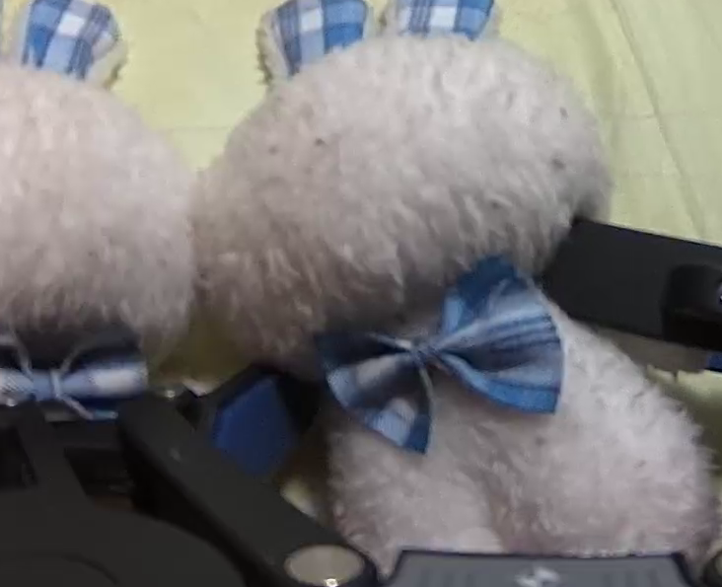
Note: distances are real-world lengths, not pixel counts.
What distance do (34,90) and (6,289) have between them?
0.115 feet

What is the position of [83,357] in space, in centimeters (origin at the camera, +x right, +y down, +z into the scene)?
(-4.8, 1.2, 12.0)

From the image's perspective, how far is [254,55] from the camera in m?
0.194

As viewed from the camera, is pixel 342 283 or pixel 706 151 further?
pixel 706 151

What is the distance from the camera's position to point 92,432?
0.098 m

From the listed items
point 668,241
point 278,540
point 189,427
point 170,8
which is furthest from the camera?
point 170,8

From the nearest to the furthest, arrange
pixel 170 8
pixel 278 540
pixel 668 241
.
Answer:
pixel 278 540, pixel 668 241, pixel 170 8

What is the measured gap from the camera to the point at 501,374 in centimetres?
11.8

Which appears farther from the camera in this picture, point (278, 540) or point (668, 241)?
point (668, 241)

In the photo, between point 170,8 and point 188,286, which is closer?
point 188,286

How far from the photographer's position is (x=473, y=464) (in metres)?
0.122

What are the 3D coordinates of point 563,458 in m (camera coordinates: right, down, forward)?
(0.032, 0.028, 0.115)

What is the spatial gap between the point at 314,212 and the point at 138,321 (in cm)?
3.7

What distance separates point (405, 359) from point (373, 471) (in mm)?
26

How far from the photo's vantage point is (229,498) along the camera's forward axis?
0.080m

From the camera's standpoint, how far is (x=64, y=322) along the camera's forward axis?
11.3 cm

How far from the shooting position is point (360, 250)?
0.367ft

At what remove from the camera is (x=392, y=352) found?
11.9 centimetres

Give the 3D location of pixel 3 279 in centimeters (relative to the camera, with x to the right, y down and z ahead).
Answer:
(-5.7, 0.0, 10.6)

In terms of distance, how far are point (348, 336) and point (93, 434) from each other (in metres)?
0.044

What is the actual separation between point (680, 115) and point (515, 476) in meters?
0.146

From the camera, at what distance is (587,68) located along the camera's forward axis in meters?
0.209
